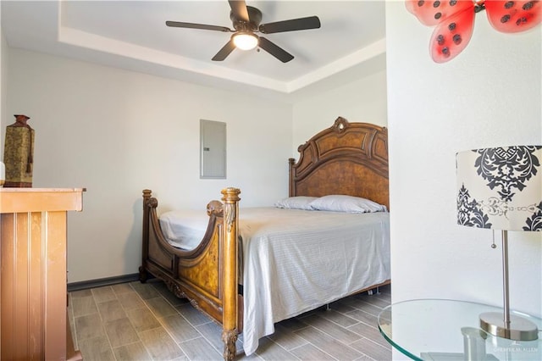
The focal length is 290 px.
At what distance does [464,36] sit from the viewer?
1.18 m

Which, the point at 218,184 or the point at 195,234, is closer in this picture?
the point at 195,234

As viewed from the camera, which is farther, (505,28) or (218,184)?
(218,184)

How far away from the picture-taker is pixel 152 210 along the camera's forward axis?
3.16 meters

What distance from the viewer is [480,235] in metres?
1.12

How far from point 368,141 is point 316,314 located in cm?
210

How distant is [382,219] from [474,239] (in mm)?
1695

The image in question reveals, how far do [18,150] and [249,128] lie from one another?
120 inches

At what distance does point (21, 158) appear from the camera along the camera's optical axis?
5.13ft

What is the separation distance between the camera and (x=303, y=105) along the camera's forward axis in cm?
469

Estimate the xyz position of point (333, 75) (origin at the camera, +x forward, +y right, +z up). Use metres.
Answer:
(3.65, 0.78, 1.31)

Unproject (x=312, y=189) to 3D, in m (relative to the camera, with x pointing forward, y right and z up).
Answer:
(4.31, 0.61, -0.13)

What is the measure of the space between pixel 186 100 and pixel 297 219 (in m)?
2.29

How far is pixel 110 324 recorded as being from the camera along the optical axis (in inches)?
88.4

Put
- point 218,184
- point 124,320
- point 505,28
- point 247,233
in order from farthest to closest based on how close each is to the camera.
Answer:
point 218,184 → point 124,320 → point 247,233 → point 505,28

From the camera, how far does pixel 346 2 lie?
242cm

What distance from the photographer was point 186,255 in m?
2.35

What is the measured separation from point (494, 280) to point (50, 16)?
10.9ft

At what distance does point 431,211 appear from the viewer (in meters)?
1.26

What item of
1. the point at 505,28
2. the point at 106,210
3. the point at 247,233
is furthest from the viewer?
the point at 106,210

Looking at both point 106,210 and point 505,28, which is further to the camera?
point 106,210

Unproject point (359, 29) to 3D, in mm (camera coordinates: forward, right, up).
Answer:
(2809, 851, 1453)

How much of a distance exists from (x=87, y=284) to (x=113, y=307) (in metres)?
0.75
